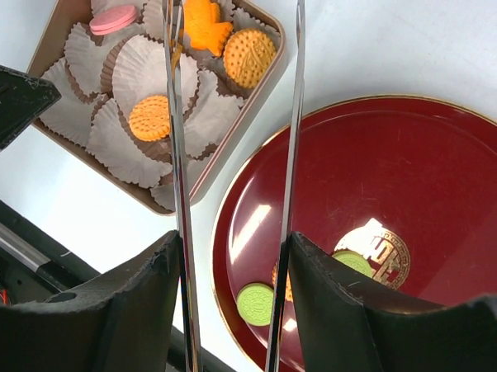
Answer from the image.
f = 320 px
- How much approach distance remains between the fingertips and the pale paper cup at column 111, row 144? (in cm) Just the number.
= 15.8
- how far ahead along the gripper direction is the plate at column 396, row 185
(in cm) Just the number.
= 11.2
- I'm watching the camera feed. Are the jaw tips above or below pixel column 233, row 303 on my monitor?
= above
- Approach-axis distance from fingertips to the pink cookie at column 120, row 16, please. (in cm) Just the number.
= 22.3
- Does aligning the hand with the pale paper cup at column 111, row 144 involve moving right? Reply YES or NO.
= NO
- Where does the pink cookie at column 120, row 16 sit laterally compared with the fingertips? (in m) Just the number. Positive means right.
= -0.102
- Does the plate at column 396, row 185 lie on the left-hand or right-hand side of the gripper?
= right
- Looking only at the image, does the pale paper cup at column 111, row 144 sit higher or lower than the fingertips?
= higher
